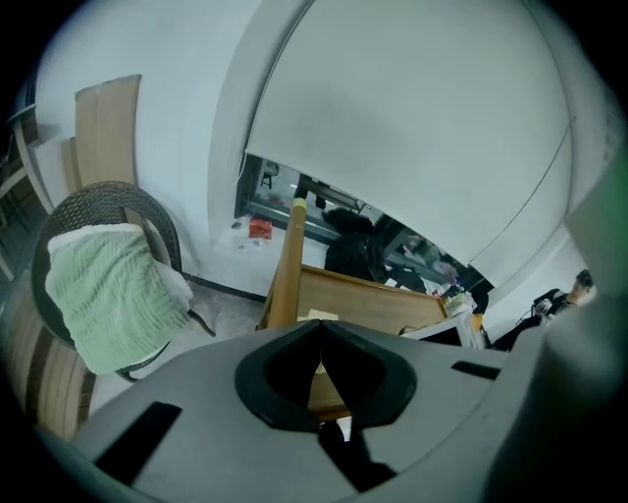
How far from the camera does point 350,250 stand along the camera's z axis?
770 millimetres

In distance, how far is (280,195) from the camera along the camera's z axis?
106.4 cm

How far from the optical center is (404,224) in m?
0.698

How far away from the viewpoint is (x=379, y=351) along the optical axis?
0.198ft

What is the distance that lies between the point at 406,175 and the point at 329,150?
1.109ft

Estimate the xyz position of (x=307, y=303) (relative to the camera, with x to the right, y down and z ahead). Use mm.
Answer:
(-20, 112, 295)

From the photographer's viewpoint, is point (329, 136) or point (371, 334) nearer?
point (371, 334)

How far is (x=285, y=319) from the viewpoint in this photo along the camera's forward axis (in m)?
0.139

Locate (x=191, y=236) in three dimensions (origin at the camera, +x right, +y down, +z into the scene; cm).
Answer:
(-51.2, -5.2, 49.9)

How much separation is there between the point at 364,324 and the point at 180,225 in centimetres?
72.7

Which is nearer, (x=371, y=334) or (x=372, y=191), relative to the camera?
(x=371, y=334)

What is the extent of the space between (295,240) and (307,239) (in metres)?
0.660

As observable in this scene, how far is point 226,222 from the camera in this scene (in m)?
0.632

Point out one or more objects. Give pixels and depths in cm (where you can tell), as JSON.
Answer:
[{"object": "slanted wooden post", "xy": [286, 270], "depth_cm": 16.5}, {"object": "dark round chair", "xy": [114, 196]}]

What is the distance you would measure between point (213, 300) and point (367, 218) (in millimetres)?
1133

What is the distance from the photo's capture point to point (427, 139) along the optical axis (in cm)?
42.2

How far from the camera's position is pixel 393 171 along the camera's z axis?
524 mm

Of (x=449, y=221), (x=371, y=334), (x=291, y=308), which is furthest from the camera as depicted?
(x=449, y=221)
